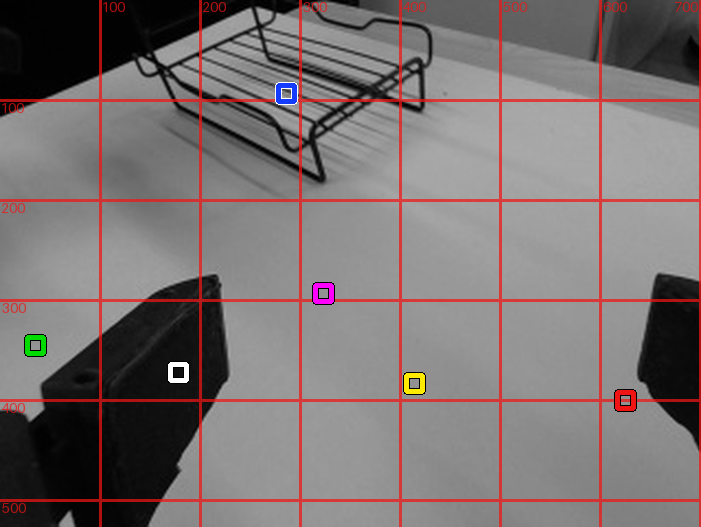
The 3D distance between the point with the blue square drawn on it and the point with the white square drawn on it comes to 15.1 inches.
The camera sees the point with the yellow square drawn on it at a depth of 8.3 inches.
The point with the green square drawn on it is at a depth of 10.4 inches.
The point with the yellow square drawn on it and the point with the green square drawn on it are 7.9 inches apart.
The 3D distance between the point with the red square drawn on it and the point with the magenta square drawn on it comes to 5.9 inches.
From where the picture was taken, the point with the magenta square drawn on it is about 10.0 inches away.
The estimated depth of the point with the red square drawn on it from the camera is 7.4 inches.
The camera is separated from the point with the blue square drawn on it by 16.6 inches.
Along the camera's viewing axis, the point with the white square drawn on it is 3.1 inches out.
